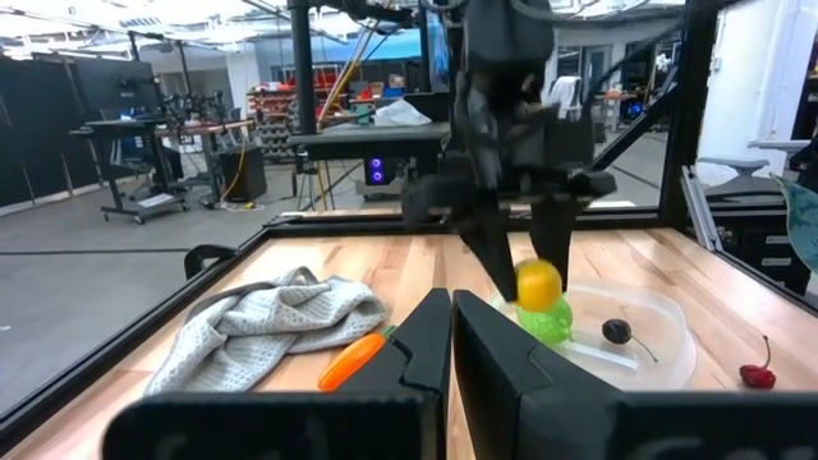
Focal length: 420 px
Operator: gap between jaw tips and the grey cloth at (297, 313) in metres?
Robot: 0.360 metres.
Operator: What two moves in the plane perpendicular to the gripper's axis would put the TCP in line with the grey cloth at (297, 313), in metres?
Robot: Left by 0.133 metres; down by 0.173 metres.
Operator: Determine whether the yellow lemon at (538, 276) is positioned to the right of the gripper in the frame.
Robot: Yes.
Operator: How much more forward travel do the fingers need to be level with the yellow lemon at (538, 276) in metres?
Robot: 0.193 metres.
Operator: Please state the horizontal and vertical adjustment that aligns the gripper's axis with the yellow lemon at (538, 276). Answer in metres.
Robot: Right by 0.086 metres; down by 0.084 metres.
